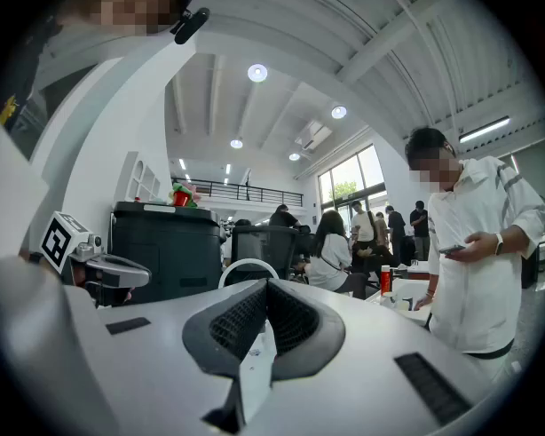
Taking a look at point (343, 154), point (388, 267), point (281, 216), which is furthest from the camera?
point (343, 154)

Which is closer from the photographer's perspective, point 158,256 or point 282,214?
point 158,256

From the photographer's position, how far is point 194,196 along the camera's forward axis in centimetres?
58.4

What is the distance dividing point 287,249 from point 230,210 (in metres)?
5.705

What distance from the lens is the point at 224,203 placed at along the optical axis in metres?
6.056

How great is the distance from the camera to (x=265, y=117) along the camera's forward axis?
495.9 cm

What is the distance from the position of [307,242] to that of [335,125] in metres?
5.620

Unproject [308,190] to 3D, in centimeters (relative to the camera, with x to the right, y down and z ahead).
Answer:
(200.0, -152.6, 719.8)

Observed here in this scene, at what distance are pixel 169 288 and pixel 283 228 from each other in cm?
73.4

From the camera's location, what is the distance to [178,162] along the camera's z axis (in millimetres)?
5439

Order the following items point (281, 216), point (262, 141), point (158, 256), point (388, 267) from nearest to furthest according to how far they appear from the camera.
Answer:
point (158, 256) → point (388, 267) → point (281, 216) → point (262, 141)

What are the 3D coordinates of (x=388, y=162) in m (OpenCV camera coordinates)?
(3.896, -1.823, 3.469)

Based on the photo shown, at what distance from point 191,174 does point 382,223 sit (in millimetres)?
7696

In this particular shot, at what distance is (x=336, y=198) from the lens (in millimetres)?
5808

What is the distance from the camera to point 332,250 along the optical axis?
1.067 metres

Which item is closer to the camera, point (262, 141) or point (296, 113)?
point (296, 113)

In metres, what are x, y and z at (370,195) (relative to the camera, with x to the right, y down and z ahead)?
(3.716, -0.824, 4.379)

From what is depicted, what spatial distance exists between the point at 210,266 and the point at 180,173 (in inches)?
275.07

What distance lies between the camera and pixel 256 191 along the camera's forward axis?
6809mm

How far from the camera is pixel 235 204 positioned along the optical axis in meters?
6.269

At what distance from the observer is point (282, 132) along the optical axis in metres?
5.634

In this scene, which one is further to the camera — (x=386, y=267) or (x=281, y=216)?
(x=281, y=216)

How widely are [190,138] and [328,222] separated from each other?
727.2 cm
